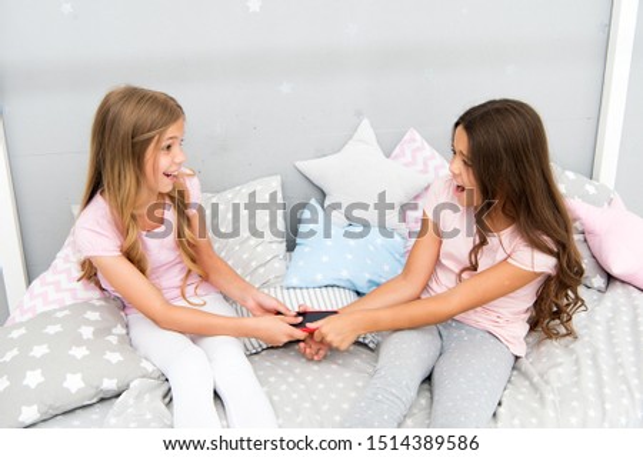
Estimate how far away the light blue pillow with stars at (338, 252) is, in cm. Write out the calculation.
Opposite edges: (295, 240), (402, 268)
True span ~ 28.9 cm
Apparent span = sqrt((402 - 295)**2 + (268 - 240)**2) = 111 px
Focal length ~ 640 px
Distance = focal length * true span / apparent span = 640 * 28.9 / 111 = 166.6 cm
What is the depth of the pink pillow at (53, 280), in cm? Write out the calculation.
Opposite edges: (5, 325), (89, 282)
True span ~ 21.9 cm
Apparent span = sqrt((89 - 5)**2 + (325 - 282)**2) = 94 px
Distance = focal length * true span / apparent span = 640 * 21.9 / 94 = 149.1 cm
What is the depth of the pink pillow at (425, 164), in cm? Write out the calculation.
Opposite edges: (413, 127), (407, 250)
True span ~ 35.5 cm
Apparent span = sqrt((413 - 407)**2 + (250 - 127)**2) = 123 px
Distance = focal length * true span / apparent span = 640 * 35.5 / 123 = 184.7 cm
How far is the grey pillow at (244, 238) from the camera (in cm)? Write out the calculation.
Opposite edges: (259, 178), (260, 288)
True span ~ 30.6 cm
Apparent span = sqrt((260 - 259)**2 + (288 - 178)**2) = 110 px
Distance = focal length * true span / apparent span = 640 * 30.6 / 110 = 178.0 cm
